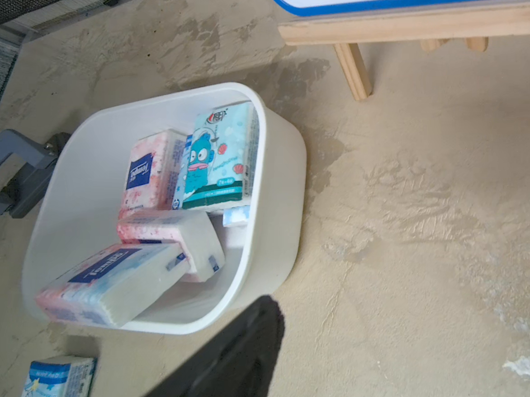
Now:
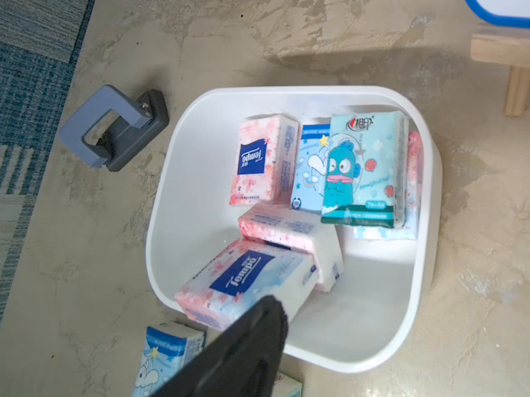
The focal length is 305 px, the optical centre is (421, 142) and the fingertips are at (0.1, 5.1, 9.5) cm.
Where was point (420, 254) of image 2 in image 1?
[253, 212]
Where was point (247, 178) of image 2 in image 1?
[134, 191]
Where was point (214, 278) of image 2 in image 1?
[75, 274]
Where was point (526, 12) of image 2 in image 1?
[320, 1]
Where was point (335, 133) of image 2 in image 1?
[197, 129]
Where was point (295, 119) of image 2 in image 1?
[184, 134]
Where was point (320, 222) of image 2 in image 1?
[185, 210]
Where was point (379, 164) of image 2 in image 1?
[229, 147]
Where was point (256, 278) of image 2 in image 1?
[115, 266]
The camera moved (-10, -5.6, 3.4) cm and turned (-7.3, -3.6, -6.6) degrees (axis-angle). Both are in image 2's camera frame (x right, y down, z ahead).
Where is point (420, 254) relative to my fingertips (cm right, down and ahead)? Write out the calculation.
Same point in image 1: (253, 212)
Lens distortion: small
Corrected for the turn = (253, 212) rotated by (7.3, 3.6, 6.6) degrees = (275, 153)
Parallax in x = 275 - 420 = -145 px
Pixels from centre = 275 - 421 = -146 px
Depth = (focal length × move right - pixels from centre × move ahead) / parallax = (305 × (-10) - (-146) × 3.4) / (-145) = (-3050 - (-496.4)) / (-145) = -2553.6 / (-145) = 17.6 cm
Right of the camera ≈ -0.1 cm
Down from the camera ≈ 6.1 cm
Offset = (right, down, depth) - fingertips = (-0.1, 6.1, 17.6) - (0.1, 5.1, 9.5) = (-0.2, 1.0, 8.1) cm
Between the fingers? no
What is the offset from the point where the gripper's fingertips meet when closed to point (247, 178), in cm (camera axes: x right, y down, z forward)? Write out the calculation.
Same point in image 1: (134, 191)
Lens distortion: small
Corrected for the turn = (134, 191) rotated by (7.3, 3.6, 6.6) degrees = (168, 120)
Parallax in x = 168 - 247 = -79 px
Pixels from centre = 168 - 421 = -253 px
Depth = (focal length × move right - pixels from centre × move ahead) / parallax = (305 × (-10) - (-253) × 3.4) / (-79) = (-3050 - (-860.2)) / (-79) = -2189.8 / (-79) = 27.7 cm
Right of the camera ≈ -15.8 cm
Down from the camera ≈ 3.1 cm
Offset = (right, down, depth) - fingertips = (-15.8, 3.1, 27.7) - (0.1, 5.1, 9.5) = (-15.9, -2.0, 18.2) cm
Between the fingers? no
